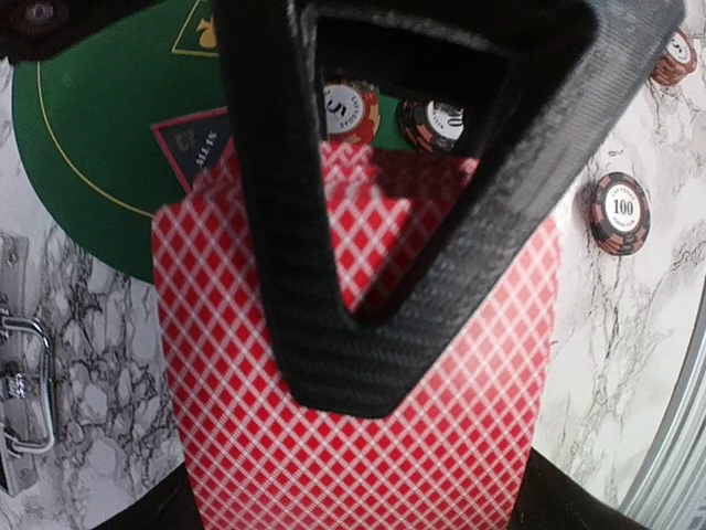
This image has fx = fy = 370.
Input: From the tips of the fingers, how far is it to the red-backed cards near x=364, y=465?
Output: 4.4 cm from the fingertips.
